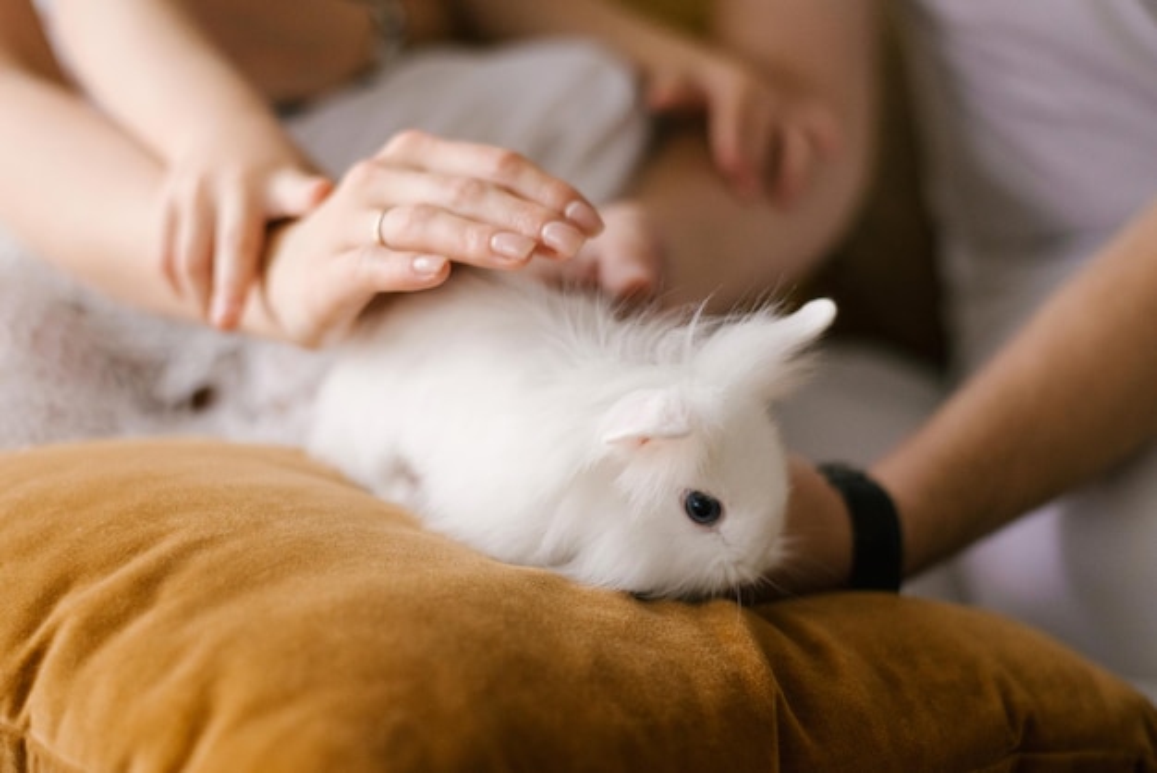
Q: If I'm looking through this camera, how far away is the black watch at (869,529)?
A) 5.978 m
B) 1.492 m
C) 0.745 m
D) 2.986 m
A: C) 0.745 m
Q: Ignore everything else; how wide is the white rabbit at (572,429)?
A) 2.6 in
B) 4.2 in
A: B) 4.2 in
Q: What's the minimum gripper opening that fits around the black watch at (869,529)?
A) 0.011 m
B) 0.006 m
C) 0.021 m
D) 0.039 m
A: C) 0.021 m
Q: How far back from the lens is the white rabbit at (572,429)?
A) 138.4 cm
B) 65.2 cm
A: B) 65.2 cm
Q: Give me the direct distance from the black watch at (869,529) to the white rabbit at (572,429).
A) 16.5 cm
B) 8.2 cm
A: A) 16.5 cm
